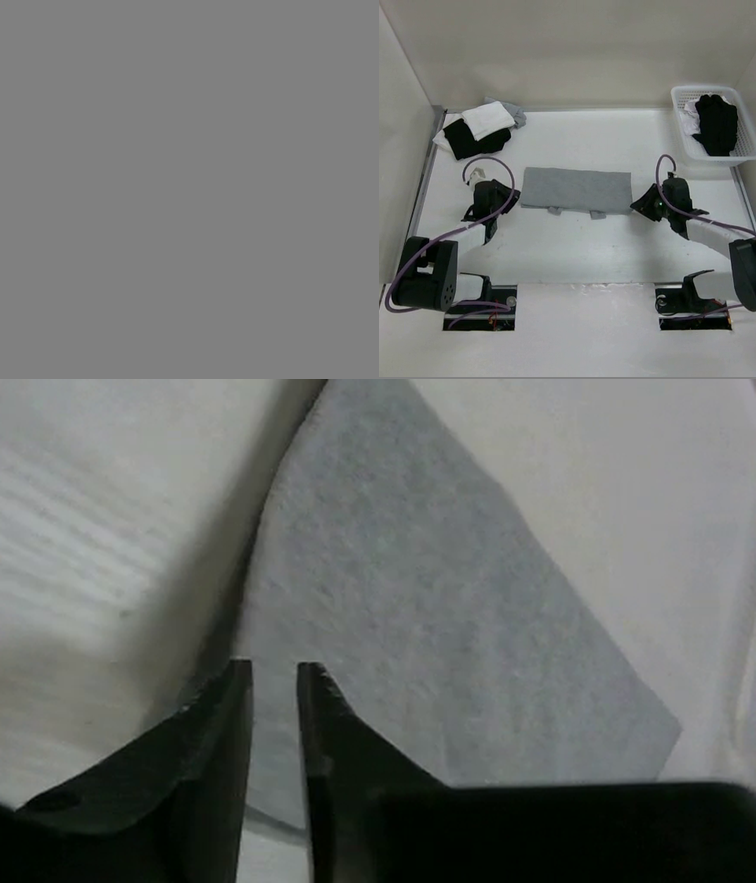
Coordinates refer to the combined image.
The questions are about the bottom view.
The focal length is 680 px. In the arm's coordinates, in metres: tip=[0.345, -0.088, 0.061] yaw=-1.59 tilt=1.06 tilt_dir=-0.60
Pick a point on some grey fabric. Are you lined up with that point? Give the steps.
Grey fabric: at (444, 613)
Where the gripper would land if it went straight down: (147, 655)
Error right in the picture ≈ 0.139 m
Error up in the picture ≈ 0.005 m
Picture right, in the arm's axes = (cos(yaw), sin(yaw)) = (cos(-1.59), sin(-1.59)) = (-0.019, -1.000)
Picture up, in the arm's axes = (-sin(yaw), cos(yaw)) = (1.000, -0.019)
Move = error right · picture right + error up · picture up = 0.139 · (-0.019, -1.000) + 0.005 · (1.000, -0.019) = (0.002, -0.139) m
Goal = tip + move = (0.345, -0.088) + (0.002, -0.139) = (0.347, -0.227) m
Length of the move = √(0.002² + (-0.139)²) = 0.139 m
Lined up (within 0.02 m)? 0.139 ≥ 0.02, so no
